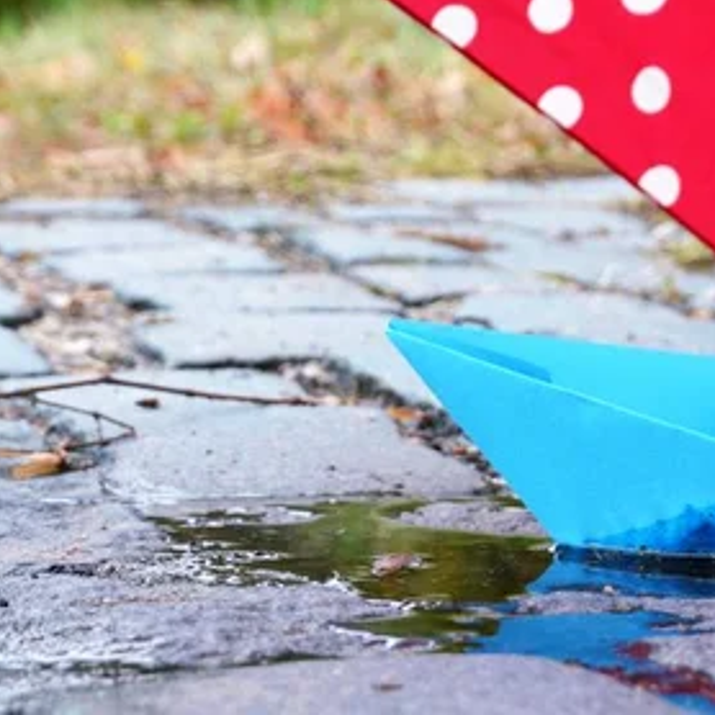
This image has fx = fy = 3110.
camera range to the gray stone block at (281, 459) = 94 centimetres
